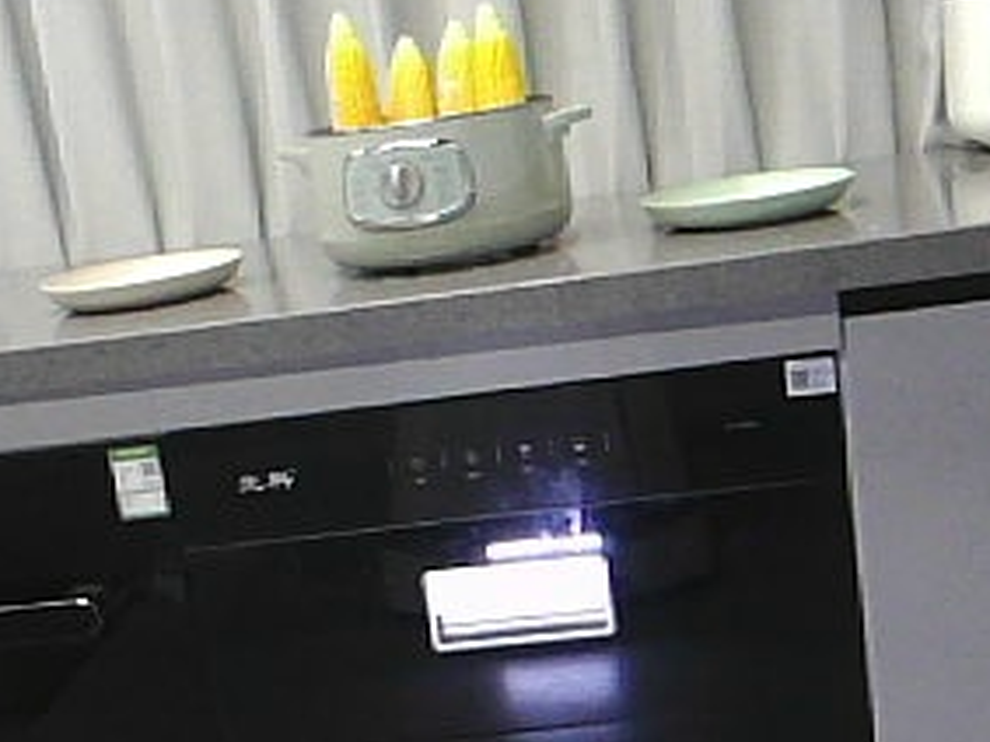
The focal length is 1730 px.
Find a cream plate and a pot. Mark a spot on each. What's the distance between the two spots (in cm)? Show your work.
Cream plate: pixel (141, 281), depth ≈ 160.7 cm
Pot: pixel (463, 187), depth ≈ 153.4 cm
Offset in the image plane ≈ 31.0 cm
Depth offset = 160.7 − 153.4 = 7.3 cm
Total distance = √(offset in the image plane² + depth offset²) = √(31.0² + 7.3²) = 31.8 cm
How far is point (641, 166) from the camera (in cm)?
202.8
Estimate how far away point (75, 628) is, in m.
1.55
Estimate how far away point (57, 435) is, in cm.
152.5
